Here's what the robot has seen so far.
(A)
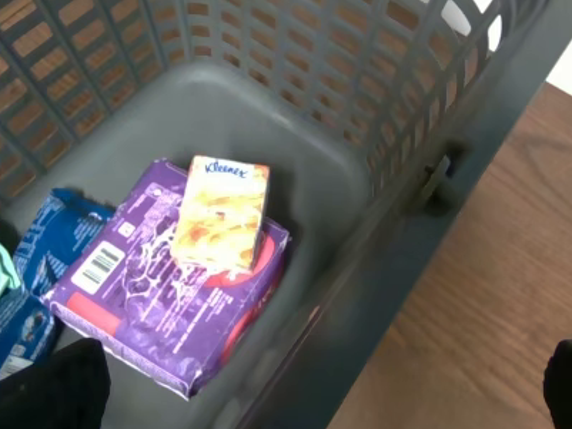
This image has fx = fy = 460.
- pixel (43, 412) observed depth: 0.083 m
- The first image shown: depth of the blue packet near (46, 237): 0.355 m
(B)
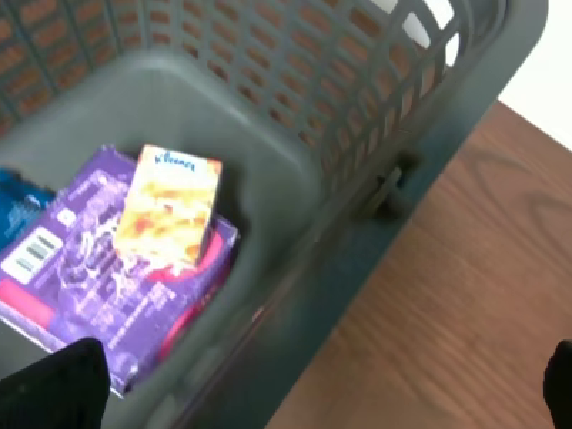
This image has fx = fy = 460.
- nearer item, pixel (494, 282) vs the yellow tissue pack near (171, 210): the yellow tissue pack near (171, 210)
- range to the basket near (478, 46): 0.193 m
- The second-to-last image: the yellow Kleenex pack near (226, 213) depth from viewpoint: 0.313 m
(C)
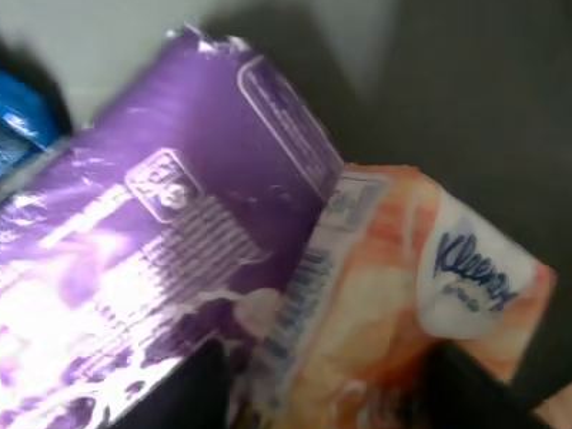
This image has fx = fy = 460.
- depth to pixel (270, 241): 0.088 m
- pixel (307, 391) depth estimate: 0.071 m
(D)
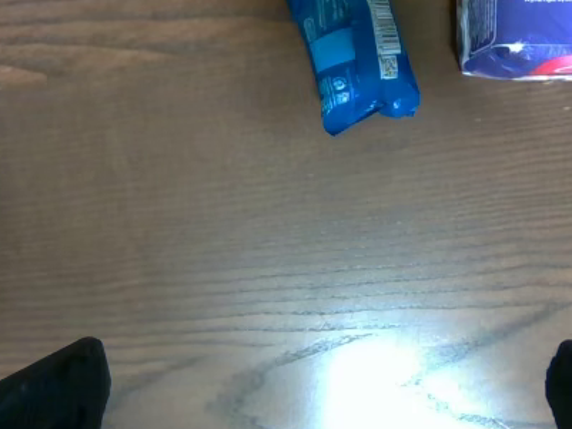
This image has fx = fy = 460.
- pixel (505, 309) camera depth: 0.264 m
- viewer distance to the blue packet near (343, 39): 0.228 m
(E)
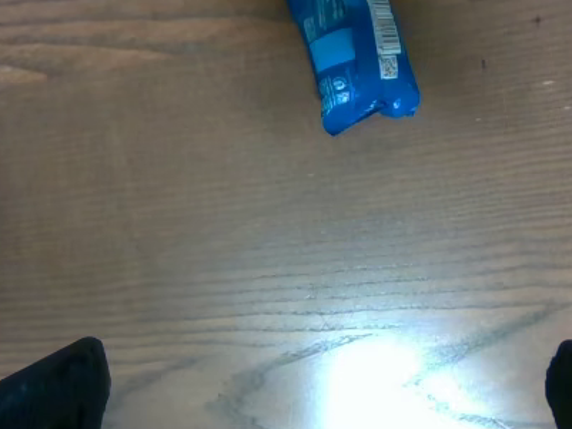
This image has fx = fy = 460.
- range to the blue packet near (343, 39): 0.228 m
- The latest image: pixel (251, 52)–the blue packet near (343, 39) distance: 0.064 m
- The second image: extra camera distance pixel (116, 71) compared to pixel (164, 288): 0.111 m
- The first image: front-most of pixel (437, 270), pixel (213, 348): pixel (213, 348)
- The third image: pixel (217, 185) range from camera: 0.087 m
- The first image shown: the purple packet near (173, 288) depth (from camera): 0.316 m
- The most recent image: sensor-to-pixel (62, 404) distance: 0.088 m
